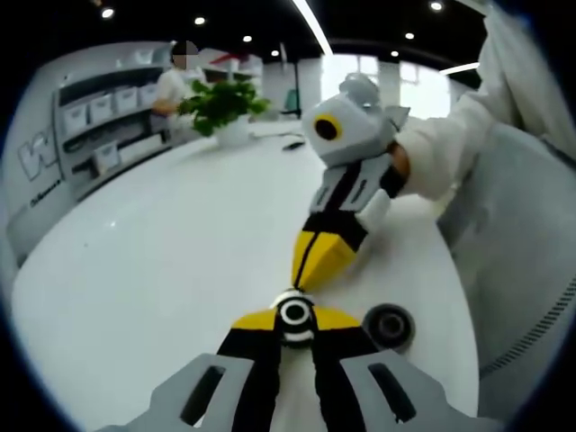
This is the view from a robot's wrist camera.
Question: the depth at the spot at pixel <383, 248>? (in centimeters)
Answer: 19.4 cm

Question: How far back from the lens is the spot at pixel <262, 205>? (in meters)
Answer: 0.286 m

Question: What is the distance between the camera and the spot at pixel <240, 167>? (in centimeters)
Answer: 45.4 cm

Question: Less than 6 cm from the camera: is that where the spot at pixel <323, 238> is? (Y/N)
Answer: N

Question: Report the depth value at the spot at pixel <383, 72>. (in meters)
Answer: 3.311 m

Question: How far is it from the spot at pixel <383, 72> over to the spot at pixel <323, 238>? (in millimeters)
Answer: 5400 mm

